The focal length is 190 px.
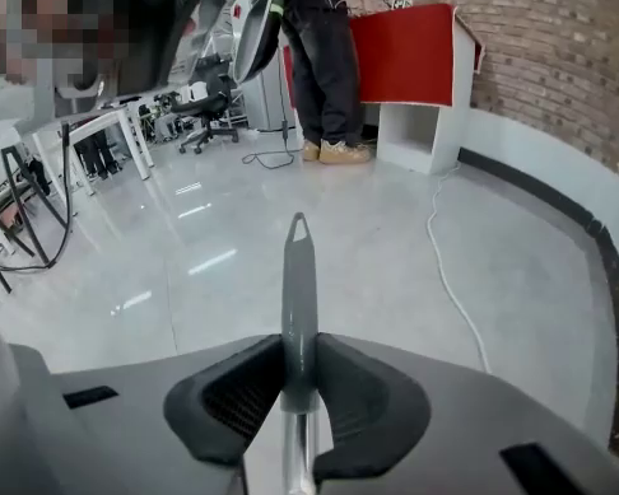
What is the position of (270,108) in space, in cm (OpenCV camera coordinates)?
(-38.3, -139.2, 162.7)

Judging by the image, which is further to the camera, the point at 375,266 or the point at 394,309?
the point at 375,266

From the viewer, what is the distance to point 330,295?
1.229ft

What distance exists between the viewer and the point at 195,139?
1.541 metres

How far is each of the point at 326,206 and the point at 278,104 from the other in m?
1.703

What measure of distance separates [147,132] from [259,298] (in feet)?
20.076

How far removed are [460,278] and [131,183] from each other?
1.977 meters

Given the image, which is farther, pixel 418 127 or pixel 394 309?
pixel 418 127

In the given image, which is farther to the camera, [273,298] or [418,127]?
[418,127]

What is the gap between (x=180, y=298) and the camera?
1.230 feet

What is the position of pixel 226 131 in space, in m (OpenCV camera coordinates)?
(-0.842, -1.170, 1.645)

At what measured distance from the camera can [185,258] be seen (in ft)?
1.544

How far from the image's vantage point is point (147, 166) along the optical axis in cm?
144.8

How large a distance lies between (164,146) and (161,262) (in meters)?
3.162

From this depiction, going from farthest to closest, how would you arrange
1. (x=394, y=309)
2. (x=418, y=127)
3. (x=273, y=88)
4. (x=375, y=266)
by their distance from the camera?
(x=273, y=88) → (x=418, y=127) → (x=375, y=266) → (x=394, y=309)

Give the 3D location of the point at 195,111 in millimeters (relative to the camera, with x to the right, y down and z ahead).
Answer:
(-1034, -1234, 1337)

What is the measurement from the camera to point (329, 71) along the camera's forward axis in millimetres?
658

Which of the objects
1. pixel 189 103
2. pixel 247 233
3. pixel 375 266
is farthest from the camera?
pixel 189 103

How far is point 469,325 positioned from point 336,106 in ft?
3.108

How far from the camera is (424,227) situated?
520 millimetres

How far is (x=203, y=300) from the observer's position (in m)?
0.371

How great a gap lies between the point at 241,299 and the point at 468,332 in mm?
446

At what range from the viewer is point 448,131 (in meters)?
0.724
